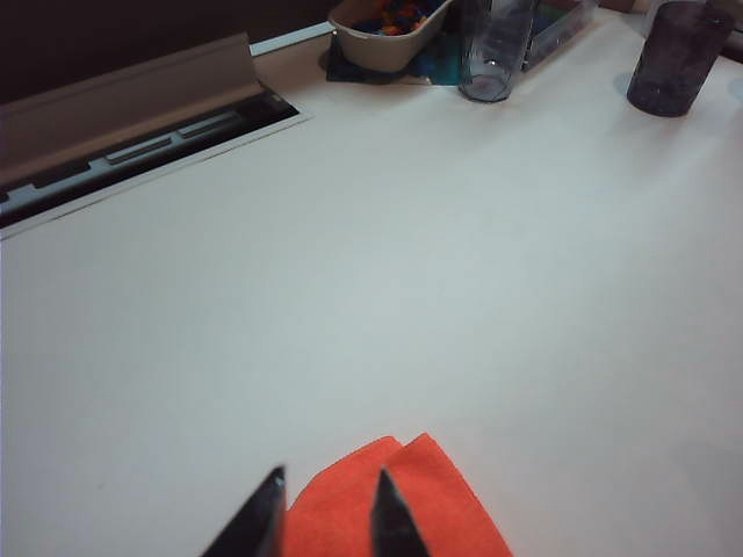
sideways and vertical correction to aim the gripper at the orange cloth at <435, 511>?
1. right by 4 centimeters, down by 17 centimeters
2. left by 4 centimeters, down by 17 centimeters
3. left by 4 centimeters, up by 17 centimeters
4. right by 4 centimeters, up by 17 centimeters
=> 1
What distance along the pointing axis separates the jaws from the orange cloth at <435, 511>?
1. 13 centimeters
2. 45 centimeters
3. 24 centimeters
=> 1
